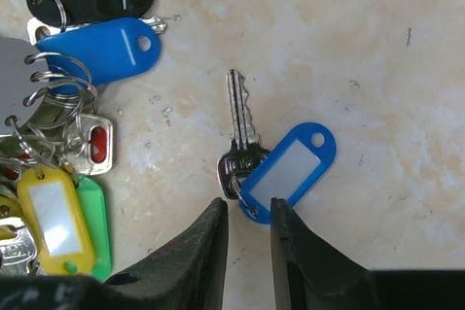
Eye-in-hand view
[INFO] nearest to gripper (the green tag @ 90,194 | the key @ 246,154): the key
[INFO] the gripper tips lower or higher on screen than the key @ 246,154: lower
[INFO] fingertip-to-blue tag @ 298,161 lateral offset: right by 19 mm
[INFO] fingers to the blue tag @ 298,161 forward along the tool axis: 20 mm
